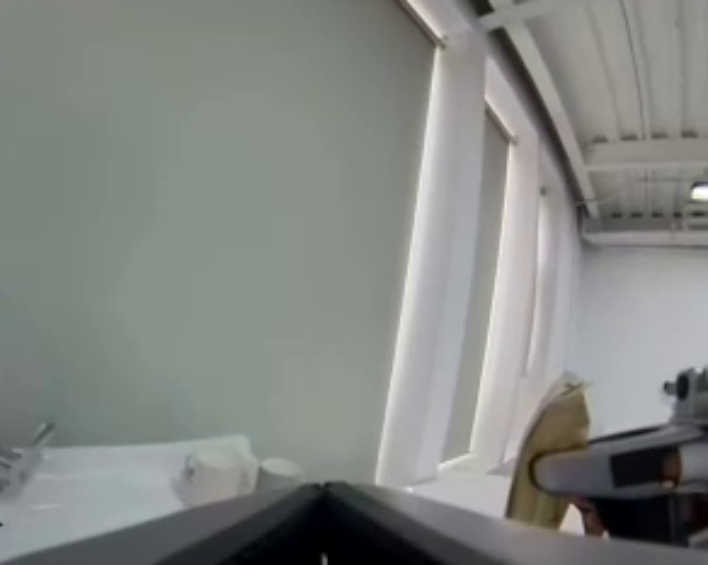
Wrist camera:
**Question:** Camera distance of the point at (631, 217)? Round it.
**Answer:** 3.6 m

**Question:** Tell me the distance between the camera and the point at (520, 90). Round it.
**Answer:** 2.0 m

**Question:** The point at (432, 294) is how far from the camera? Round it.
**Answer:** 1.4 m

